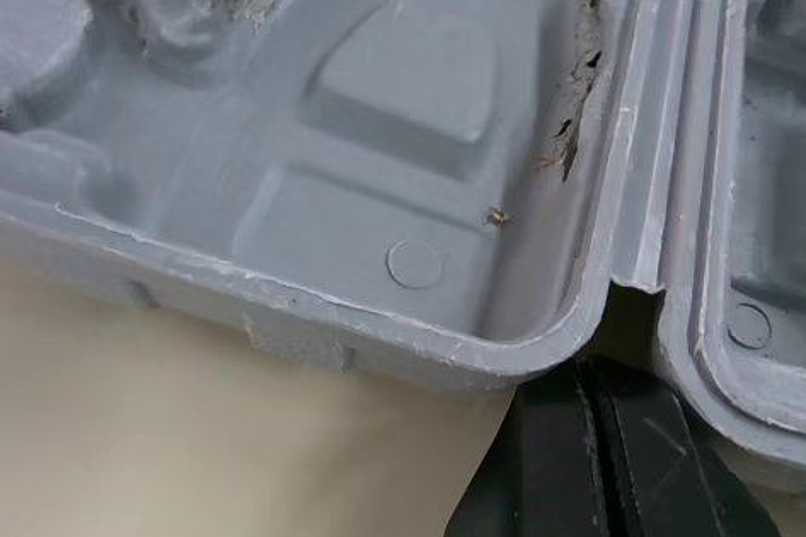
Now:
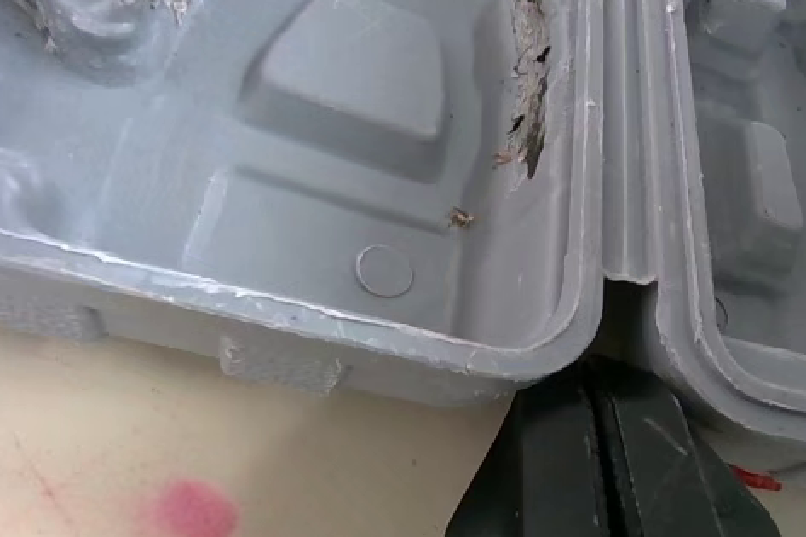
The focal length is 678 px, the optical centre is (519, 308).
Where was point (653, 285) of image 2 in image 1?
moved
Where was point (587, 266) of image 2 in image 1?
moved
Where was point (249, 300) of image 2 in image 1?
moved
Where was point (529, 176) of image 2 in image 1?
moved
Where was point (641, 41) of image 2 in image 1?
moved
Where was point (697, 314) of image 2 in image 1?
moved
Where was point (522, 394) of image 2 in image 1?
on the gripper
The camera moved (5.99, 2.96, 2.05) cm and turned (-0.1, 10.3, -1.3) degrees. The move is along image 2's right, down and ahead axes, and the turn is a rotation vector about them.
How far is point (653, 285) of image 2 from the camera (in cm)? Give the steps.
In image 1: it moved, so can't triangulate
Estimated depth ≈ 8.2 cm
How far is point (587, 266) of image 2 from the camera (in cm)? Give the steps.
In image 1: it moved, so can't triangulate
Estimated depth ≈ 8.2 cm
